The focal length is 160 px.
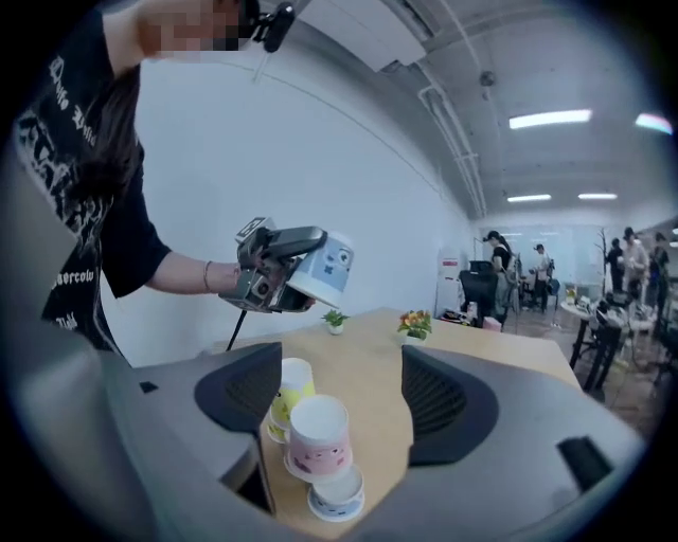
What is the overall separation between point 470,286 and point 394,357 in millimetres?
1822

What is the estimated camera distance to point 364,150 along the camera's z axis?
106.0 centimetres

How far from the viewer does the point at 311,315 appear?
0.78 m

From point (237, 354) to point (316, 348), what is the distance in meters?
0.53

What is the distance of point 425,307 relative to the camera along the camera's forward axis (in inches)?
68.47

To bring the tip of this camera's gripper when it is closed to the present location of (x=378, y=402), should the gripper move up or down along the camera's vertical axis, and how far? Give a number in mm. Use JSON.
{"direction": "down", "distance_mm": 255}

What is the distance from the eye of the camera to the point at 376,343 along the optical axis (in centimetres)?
57.8

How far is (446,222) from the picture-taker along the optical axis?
234.1 centimetres

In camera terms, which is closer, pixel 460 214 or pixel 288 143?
pixel 288 143

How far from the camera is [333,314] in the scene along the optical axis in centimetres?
66.4

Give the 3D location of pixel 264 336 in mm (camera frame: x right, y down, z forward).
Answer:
(-317, 294, 606)

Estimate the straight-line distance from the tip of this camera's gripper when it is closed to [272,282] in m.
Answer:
0.15

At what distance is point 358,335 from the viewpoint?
657mm

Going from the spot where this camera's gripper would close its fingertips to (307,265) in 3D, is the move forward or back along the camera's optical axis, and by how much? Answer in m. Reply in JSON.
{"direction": "forward", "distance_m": 0.074}

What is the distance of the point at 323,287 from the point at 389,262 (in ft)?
3.72

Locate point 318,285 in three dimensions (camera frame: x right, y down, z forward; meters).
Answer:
(-0.023, 0.020, 0.170)

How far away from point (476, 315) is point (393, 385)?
1.83 metres

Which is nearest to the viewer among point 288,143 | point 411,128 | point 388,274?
point 288,143

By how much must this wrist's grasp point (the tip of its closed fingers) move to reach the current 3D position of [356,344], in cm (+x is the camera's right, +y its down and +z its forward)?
(7.4, 24.7, 46.8)

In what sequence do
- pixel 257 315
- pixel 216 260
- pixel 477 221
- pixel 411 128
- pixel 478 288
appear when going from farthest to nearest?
pixel 477 221 → pixel 411 128 → pixel 478 288 → pixel 257 315 → pixel 216 260

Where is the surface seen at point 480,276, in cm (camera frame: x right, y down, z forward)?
(164.8, 11.7, 149.3)

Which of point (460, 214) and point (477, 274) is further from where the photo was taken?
point (460, 214)

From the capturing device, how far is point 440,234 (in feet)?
6.85

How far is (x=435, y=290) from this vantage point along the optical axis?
1.98 m

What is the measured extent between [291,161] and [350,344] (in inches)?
35.15

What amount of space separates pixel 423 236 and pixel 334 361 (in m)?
1.68

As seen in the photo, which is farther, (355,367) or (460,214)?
(460,214)
